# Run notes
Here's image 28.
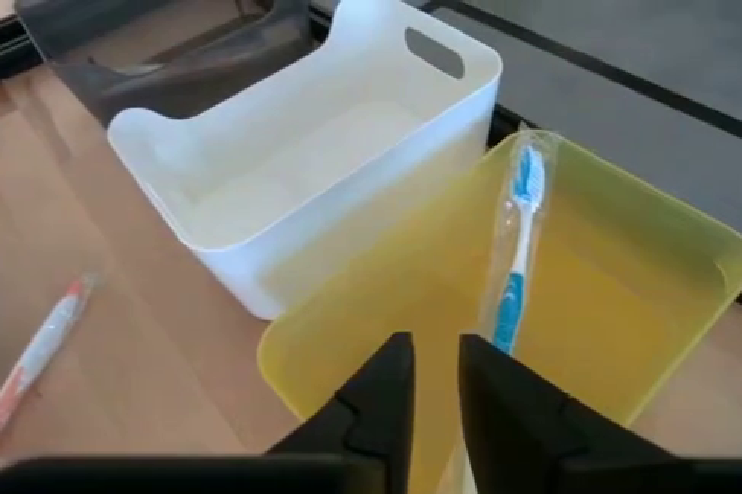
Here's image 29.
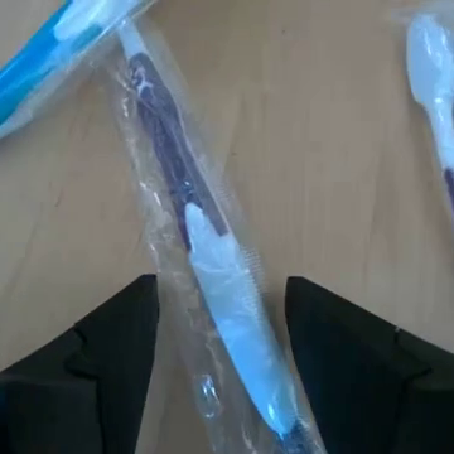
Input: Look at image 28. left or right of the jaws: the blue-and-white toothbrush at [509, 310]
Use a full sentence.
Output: Relative to my fingers, the blue-and-white toothbrush at [509, 310] is on my right.
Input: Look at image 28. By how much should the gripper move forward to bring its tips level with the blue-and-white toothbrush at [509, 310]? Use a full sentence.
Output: The axial distance from the jaws to the blue-and-white toothbrush at [509, 310] is 11.4 centimeters.
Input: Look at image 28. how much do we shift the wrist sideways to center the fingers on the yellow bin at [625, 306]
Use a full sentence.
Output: For the fingers to line up with the yellow bin at [625, 306], the hand should shift 11.4 centimeters right.
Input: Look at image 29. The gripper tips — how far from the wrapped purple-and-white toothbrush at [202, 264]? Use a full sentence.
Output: The Euclidean distance from the gripper fingertips to the wrapped purple-and-white toothbrush at [202, 264] is 1.1 centimeters.
